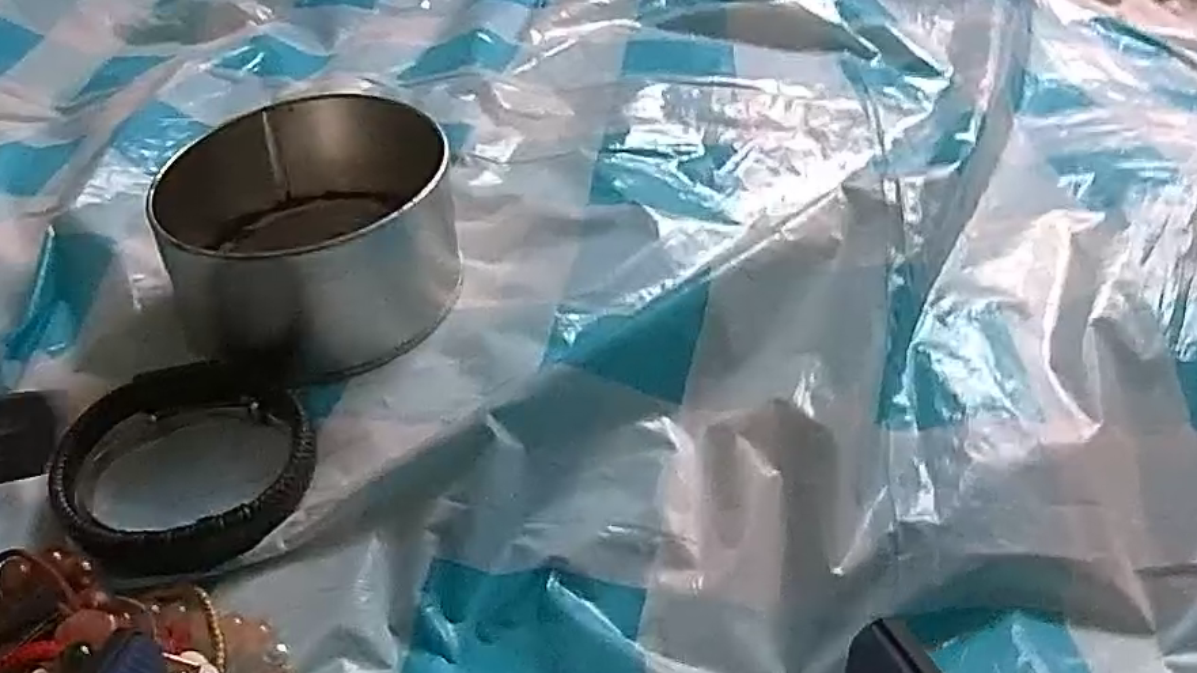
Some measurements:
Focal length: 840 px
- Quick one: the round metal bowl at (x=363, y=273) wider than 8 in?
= nope
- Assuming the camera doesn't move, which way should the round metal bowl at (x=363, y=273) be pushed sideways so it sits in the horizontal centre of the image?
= right
